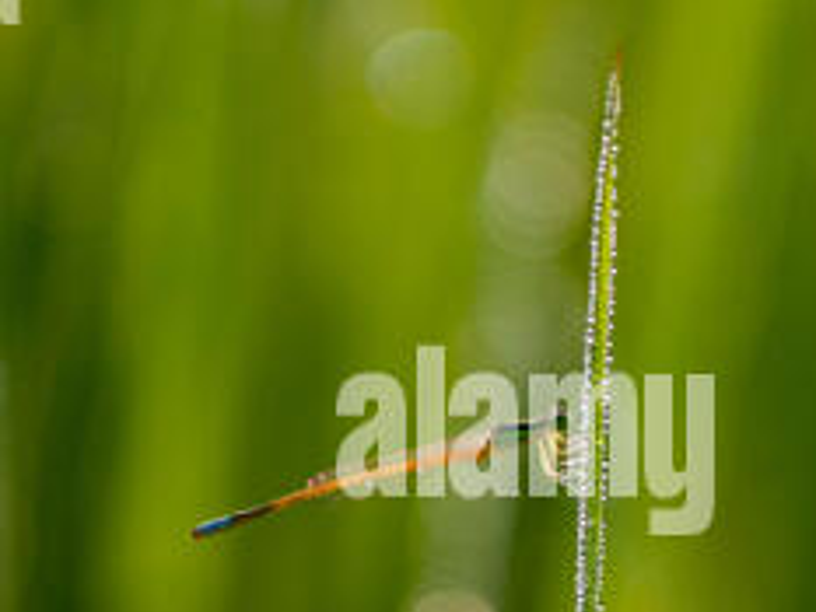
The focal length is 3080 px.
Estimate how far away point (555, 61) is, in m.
0.252
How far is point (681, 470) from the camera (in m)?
0.230
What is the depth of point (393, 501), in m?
0.228
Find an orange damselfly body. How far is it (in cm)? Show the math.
Pixel: (411, 466)
Edges: (194, 529), (565, 428)
Size in pixels = √((565 − 194)² + (529 − 428)²) = 385 px
Actual size ≈ 2.5 cm
Depth = focal length × actual size / size in pixels = 3080 × 2.5 / 385 = 20.0 cm
